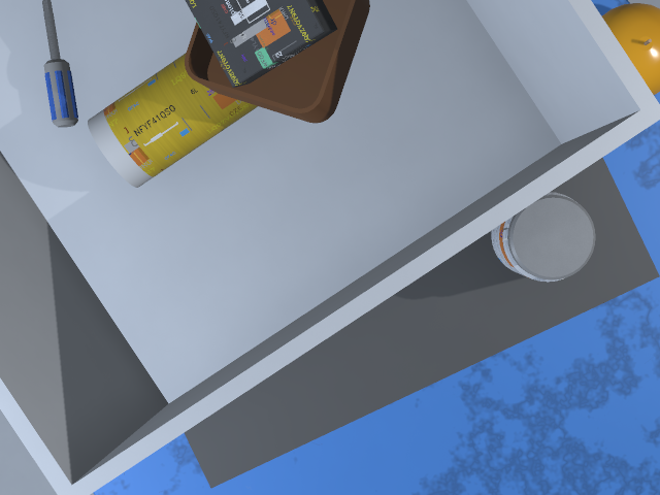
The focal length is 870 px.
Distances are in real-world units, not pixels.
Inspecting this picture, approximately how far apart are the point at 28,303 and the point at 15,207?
0.11m

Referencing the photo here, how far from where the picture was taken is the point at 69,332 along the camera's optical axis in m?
0.62

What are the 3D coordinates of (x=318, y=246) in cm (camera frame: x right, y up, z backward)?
(-0.9, 0.0, -70.1)

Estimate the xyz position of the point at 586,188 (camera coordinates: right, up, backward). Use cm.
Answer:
(20.5, 4.7, -68.8)

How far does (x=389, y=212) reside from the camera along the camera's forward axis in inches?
27.40

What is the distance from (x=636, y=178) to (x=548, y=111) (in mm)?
95

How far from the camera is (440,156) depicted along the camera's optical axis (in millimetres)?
692

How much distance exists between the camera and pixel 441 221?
2.275 feet

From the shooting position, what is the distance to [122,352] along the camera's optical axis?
0.69 metres

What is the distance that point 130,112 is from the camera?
2.117 feet

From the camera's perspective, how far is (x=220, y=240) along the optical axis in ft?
2.32

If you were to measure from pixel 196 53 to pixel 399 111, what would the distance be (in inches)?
6.77

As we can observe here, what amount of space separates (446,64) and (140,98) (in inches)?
9.40

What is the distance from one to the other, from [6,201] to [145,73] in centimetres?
14.9

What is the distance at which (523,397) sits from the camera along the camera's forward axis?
2.287ft

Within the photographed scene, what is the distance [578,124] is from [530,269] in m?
0.11

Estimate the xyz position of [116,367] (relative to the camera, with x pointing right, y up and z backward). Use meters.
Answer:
(-0.161, -0.090, -0.659)

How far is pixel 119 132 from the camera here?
64.4 cm
